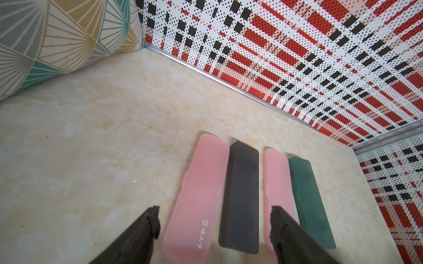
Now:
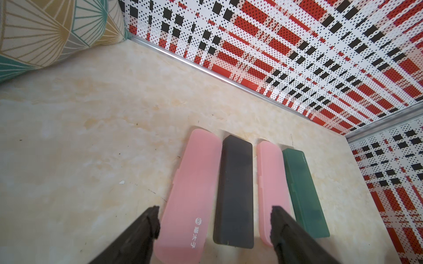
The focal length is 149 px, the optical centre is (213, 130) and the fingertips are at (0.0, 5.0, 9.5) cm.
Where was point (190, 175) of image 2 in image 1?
[198, 178]
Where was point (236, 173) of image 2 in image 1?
[242, 178]
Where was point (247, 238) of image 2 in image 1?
[252, 243]
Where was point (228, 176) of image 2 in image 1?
[235, 181]
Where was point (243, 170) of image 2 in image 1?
[249, 176]
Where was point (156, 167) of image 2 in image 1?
[167, 168]
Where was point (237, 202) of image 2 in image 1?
[243, 207]
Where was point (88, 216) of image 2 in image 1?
[103, 211]
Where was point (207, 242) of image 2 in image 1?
[213, 244]
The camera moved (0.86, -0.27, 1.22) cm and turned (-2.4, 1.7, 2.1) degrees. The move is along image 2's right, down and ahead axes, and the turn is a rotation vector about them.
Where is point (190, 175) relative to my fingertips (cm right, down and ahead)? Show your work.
Same point in image 1: (198, 178)
Lens distortion: small
Corrected for the turn = (198, 178) rotated by (2.4, -1.7, -2.1) degrees = (195, 172)
Parallax in x = 195 - 190 = 5 px, too small to triangulate
Estimated depth ~ 28.0 cm
Right of the camera ~ -4.4 cm
Down from the camera ~ 8.0 cm
From the fingertips = (right, down, depth) - fingertips = (-4.4, 8.0, 28.0) - (0.0, 5.0, 9.5) = (-4.4, 3.0, 18.5) cm
Between the fingers? no
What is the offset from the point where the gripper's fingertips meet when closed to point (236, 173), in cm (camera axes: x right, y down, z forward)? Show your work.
Same point in image 1: (242, 178)
Lens distortion: small
Corrected for the turn = (242, 178) rotated by (2.4, -1.7, -2.1) degrees = (239, 170)
Parallax in x = 239 - 236 = 3 px, too small to triangulate
Estimated depth ~ 30.1 cm
Right of the camera ~ 4.6 cm
Down from the camera ~ 8.2 cm
From the fingertips = (right, down, depth) - fingertips = (4.6, 8.2, 30.1) - (0.0, 5.0, 9.5) = (4.6, 3.2, 20.6) cm
Between the fingers? no
